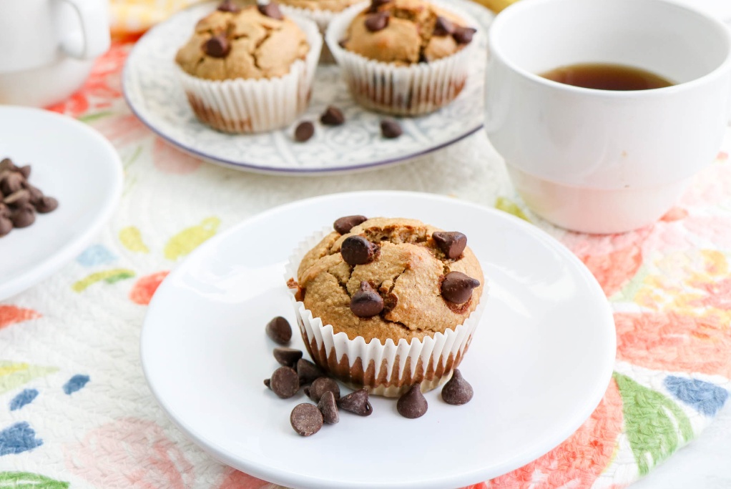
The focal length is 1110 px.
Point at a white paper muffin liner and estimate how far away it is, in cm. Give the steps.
Position in the image: (377, 355)
Edges: (297, 319), (452, 369)
Size in pixels = sqrt((452 - 297)^2 + (369 - 319)^2) = 163 px
Real size ≈ 5.7 cm
Depth = focal length * real size / size in pixels = 1110 * 5.7 / 163 = 38.8 cm
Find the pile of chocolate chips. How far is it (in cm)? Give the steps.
Position in the image: (310, 386)
Edges: (267, 323), (338, 420)
Size in pixels = sqrt((338 - 267)^2 + (420 - 323)^2) = 120 px
Real size ≈ 4.1 cm
Depth = focal length * real size / size in pixels = 1110 * 4.1 / 120 = 37.9 cm
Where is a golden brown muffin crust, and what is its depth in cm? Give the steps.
Position in the image: (391, 278)
Edges: (297, 279), (483, 285)
Size in pixels = sqrt((483 - 297)^2 + (285 - 279)^2) = 186 px
Real size ≈ 6.5 cm
Depth = focal length * real size / size in pixels = 1110 * 6.5 / 186 = 38.8 cm
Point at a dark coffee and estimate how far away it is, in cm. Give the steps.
Position in the image: (606, 77)
Edges: (541, 73), (673, 84)
Size in pixels = sqrt((673 - 541)^2 + (84 - 73)^2) = 132 px
Real size ≈ 5.7 cm
Depth = focal length * real size / size in pixels = 1110 * 5.7 / 132 = 47.9 cm
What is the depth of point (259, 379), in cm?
38.9
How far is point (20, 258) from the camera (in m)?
0.454
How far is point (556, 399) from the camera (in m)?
0.368
